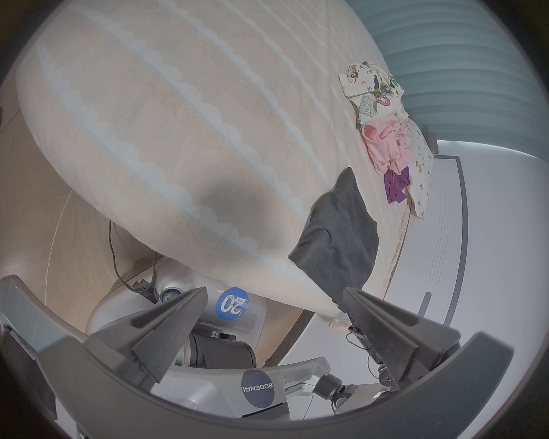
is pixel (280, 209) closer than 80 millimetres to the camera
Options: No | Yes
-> No
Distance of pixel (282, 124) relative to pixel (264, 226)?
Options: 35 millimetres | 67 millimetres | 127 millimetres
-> 127 millimetres
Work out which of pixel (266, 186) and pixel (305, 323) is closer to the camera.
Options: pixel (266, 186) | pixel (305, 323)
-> pixel (266, 186)
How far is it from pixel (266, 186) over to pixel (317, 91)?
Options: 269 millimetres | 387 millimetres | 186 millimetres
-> 186 millimetres
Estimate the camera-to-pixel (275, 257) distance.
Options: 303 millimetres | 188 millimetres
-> 188 millimetres
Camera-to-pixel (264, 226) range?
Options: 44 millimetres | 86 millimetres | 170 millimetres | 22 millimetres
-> 170 millimetres
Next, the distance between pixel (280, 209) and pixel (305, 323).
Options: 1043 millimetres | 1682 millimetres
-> 1043 millimetres
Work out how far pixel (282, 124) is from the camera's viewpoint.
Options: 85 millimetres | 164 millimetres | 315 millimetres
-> 164 millimetres
